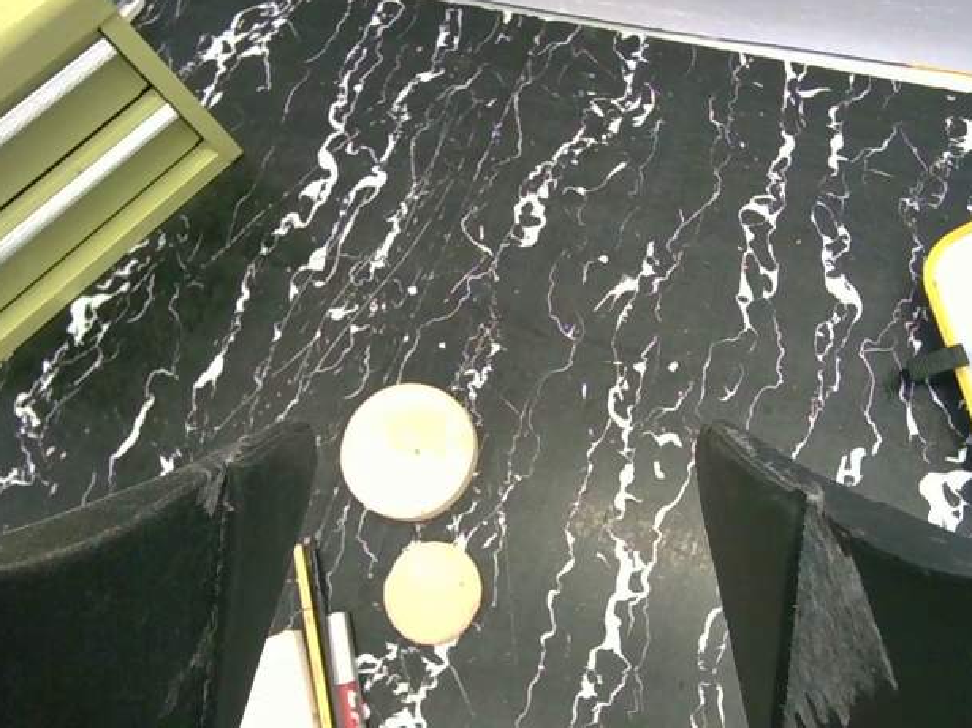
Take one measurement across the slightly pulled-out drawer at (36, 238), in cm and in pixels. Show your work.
Physical size ≈ 5.5 cm
Endpoints: (8, 203), (56, 262)
Size in pixels = √((56 − 8)² + (262 − 203)²) = 76 px
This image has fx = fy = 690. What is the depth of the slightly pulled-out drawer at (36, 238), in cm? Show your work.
Depth = focal length × physical size / size in pixels = 690 × 5.5 / 76 = 49.9 cm
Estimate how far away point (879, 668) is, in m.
0.072
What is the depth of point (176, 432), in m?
0.477
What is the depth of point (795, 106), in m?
0.497
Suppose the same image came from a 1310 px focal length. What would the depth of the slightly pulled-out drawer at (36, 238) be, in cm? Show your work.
Depth = focal length × physical size / size in pixels = 1310 × 5.5 / 76 = 94.8 cm
